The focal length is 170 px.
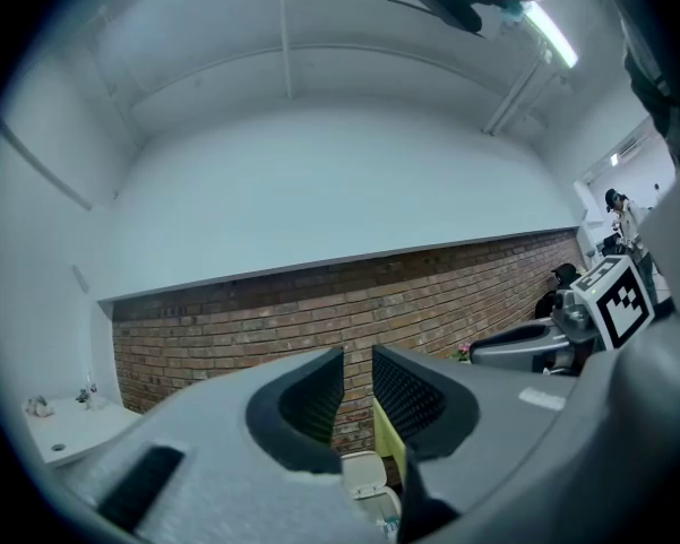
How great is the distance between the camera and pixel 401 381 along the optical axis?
6.8 centimetres

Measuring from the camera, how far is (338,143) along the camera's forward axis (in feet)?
3.103

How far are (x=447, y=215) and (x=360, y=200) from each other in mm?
522

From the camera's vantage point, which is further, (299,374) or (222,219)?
(222,219)

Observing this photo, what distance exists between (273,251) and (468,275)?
1131 millimetres

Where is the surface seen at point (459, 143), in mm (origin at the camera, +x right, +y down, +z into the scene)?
(1063, -1160, 1089)

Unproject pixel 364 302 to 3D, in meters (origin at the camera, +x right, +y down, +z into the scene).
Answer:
(0.124, 0.155, 0.846)

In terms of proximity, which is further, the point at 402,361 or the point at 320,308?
the point at 320,308

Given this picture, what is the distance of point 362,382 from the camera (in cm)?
73.8

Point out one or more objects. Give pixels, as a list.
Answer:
- bin (368, 491)

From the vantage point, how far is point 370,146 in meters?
0.958

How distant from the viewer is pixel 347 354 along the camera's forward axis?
775 mm

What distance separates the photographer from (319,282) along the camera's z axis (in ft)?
2.829

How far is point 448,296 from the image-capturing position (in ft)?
2.859

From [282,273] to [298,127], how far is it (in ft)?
3.401

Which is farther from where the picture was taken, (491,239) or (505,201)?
(505,201)

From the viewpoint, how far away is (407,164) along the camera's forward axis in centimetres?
93.8

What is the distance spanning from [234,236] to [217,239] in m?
0.095
